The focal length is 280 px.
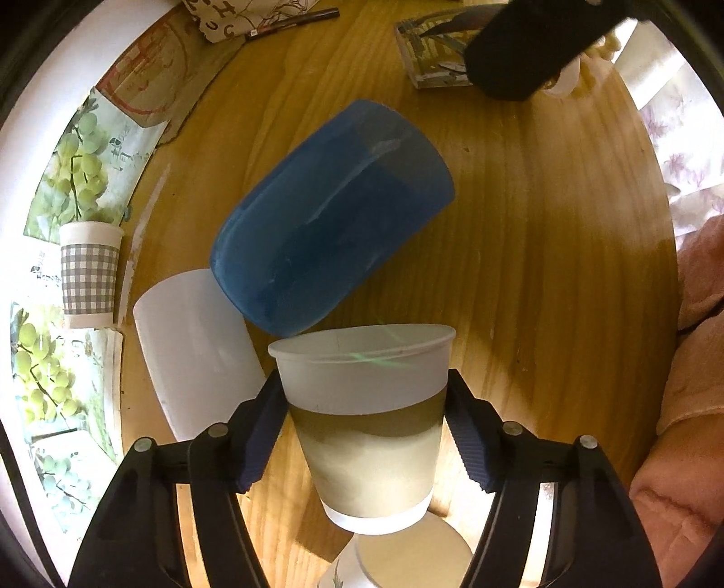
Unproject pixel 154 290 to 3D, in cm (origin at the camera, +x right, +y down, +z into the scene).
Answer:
(-9.7, -0.6, 10.3)

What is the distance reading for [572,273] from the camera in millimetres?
130

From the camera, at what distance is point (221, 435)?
0.225 feet

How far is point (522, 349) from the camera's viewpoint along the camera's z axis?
13.1 cm

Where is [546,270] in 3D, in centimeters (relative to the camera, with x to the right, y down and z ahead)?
(10.5, -1.8, 13.3)

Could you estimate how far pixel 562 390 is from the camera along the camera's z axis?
0.12m

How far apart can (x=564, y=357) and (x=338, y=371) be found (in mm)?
132

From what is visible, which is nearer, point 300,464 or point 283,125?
point 300,464

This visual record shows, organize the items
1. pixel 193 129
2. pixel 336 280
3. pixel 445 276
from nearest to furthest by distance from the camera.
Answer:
pixel 336 280 < pixel 445 276 < pixel 193 129

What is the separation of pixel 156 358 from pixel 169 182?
16.6 cm

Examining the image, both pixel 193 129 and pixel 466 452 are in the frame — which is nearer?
pixel 466 452

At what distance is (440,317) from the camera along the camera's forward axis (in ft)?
0.46

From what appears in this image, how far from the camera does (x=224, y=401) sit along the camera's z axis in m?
0.10

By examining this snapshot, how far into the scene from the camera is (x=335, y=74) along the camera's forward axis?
0.550ft

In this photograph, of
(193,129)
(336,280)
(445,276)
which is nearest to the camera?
(336,280)

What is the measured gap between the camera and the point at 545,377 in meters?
0.13

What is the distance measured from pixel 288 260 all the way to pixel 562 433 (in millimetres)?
175

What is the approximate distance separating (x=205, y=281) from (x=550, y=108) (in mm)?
263

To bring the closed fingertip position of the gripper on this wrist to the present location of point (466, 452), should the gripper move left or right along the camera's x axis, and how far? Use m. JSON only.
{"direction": "right", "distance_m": 0.035}

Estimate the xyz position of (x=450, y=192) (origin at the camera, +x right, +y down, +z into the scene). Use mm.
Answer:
(38, -47, 108)

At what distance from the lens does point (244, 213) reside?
102 mm

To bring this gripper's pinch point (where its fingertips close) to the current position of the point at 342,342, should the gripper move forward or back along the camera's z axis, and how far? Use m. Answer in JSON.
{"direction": "back", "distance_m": 0.020}

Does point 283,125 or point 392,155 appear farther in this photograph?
point 283,125

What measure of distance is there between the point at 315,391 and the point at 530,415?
12.2cm

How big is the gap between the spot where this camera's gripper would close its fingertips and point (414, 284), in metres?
0.05

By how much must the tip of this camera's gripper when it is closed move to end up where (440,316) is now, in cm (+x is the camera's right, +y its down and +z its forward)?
(4.1, -2.7, 0.8)

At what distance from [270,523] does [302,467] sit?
0.205 ft
